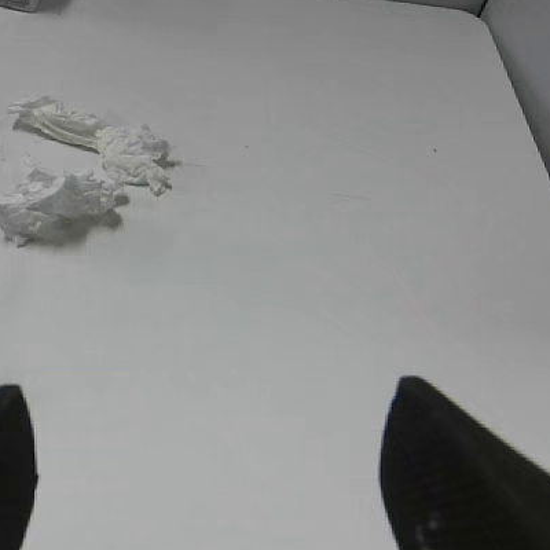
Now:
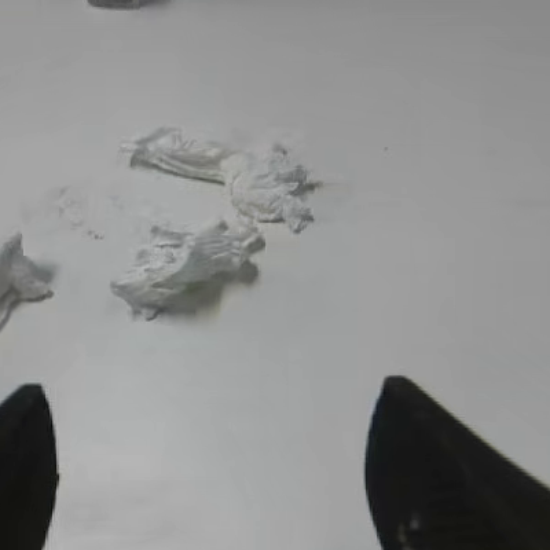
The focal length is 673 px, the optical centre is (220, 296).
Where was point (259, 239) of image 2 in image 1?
[124, 196]
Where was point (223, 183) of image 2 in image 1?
[97, 151]
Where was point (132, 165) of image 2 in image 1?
[15, 128]
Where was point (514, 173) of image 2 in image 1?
[331, 173]
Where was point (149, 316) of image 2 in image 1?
[19, 244]
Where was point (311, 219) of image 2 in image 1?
[170, 187]
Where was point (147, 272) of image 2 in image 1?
[25, 195]
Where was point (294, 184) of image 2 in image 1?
[159, 154]
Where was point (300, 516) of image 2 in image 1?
[140, 400]
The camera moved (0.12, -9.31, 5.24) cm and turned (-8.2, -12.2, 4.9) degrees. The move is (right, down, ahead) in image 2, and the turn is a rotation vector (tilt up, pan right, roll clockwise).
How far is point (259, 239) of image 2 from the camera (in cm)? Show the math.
Match in image 1: (124, 196)
Lens distortion: small
Without the rotation = (124, 196) rotated by (8.2, 12.2, -4.9) degrees = (255, 99)
Disparity in y = 99 − 239 = -140 px
Pixels from centre = 99 − 296 = -197 px
Depth = (focal length × move down − pixels from centre × move ahead) / disparity = (673 × (-9.31) − (-197) × 5.24) / (-140) = (-6265.63 − (-1032.28)) / (-140) = -5233.35 / (-140) = 37.4 cm
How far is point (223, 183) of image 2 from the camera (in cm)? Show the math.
Match in image 1: (97, 151)
Lens distortion: small
Without the rotation = (97, 151) rotated by (8.2, 12.2, -4.9) degrees = (223, 55)
Disparity in y = 55 − 183 = -128 px
Pixels from centre = 55 − 296 = -241 px
Depth = (focal length × move down − pixels from centre × move ahead) / disparity = (673 × (-9.31) − (-241) × 5.24) / (-128) = (-6265.63 − (-1262.84)) / (-128) = -5002.79 / (-128) = 39.1 cm
